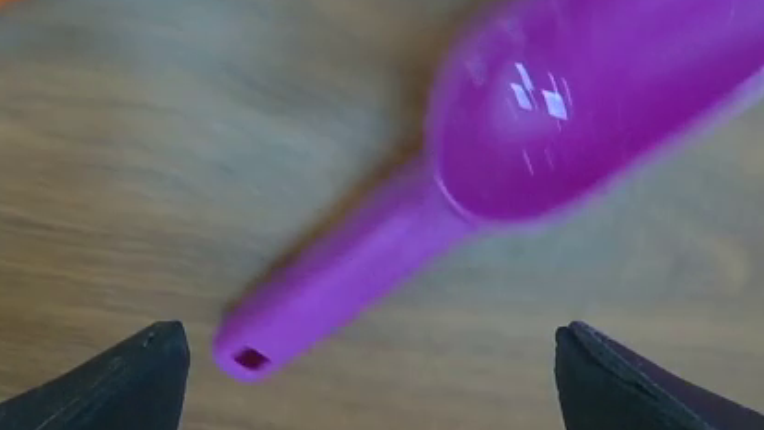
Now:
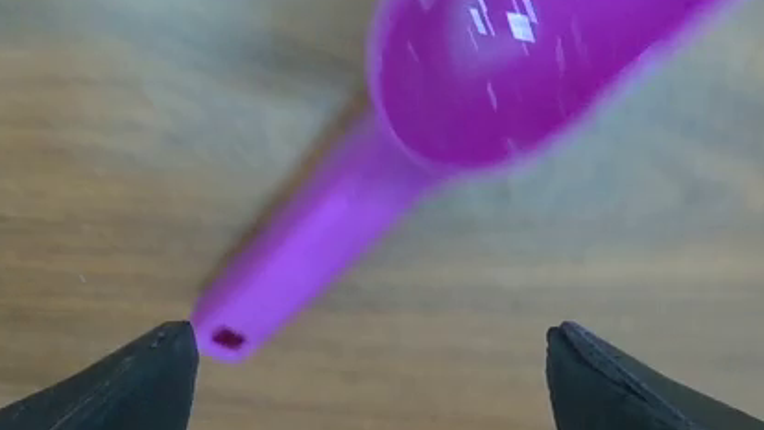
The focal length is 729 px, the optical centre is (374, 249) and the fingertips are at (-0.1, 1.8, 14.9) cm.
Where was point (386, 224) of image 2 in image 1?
[420, 264]
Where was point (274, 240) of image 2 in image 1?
[311, 269]
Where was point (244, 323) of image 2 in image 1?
[268, 346]
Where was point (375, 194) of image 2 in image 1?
[416, 236]
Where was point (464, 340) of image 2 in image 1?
[461, 380]
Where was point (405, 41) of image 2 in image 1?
[459, 105]
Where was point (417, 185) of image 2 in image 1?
[454, 231]
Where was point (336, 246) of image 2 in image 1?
[372, 279]
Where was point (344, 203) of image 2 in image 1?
[391, 239]
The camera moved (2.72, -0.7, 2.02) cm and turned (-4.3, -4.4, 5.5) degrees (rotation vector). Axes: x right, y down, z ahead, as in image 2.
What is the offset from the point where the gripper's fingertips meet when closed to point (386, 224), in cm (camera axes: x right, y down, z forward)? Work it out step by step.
In image 1: (420, 264)
Lens distortion: small
With the camera's turn undone = (420, 264) rotated by (4.3, 4.4, -5.5) degrees = (475, 202)
Disparity in x = 475 - 386 = 89 px
Pixels from centre = 475 - 374 = 101 px
Depth = (focal length * move right - pixels from centre * move ahead) / disparity = (729 * 2.72 - 101 * 2.02) / 89 = (1982.88 - 204.02) / 89 = 1778.86 / 89 = 20.0 cm
Right of the camera = (x - centre x) * depth / focal length = (386 - 374) * 20.0 / 729 = 0.3 cm
Down from the camera = (y - centre y) * depth / focal length = (224 - 249) * 20.0 / 729 = -0.7 cm
Offset = (right, down, depth) - fingertips = (0.3, -0.7, 20.0) - (-0.1, 1.8, 14.9) = (0.4, -2.5, 5.1) cm
Between the fingers? no
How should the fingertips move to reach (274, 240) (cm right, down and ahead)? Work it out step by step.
In image 1: (311, 269)
Lens distortion: small
With the camera's turn undone = (311, 269) rotated by (4.3, 4.4, -5.5) degrees = (367, 218)
Disparity in x = 367 - 274 = 93 px
Pixels from centre = 367 - 374 = -7 px
Depth = (focal length * move right - pixels from centre * move ahead) / disparity = (729 * 2.72 - (-7) * 2.02) / 93 = (1982.88 - (-14.14)) / 93 = 1997.02 / 93 = 21.5 cm
Right of the camera = (x - centre x) * depth / focal length = (274 - 374) * 21.5 / 729 = -2.9 cm
Down from the camera = (y - centre y) * depth / focal length = (240 - 249) * 21.5 / 729 = -0.3 cm
Offset = (right, down, depth) - fingertips = (-2.9, -0.3, 21.5) - (-0.1, 1.8, 14.9) = (-2.8, -2.1, 6.6) cm
Between the fingers? no
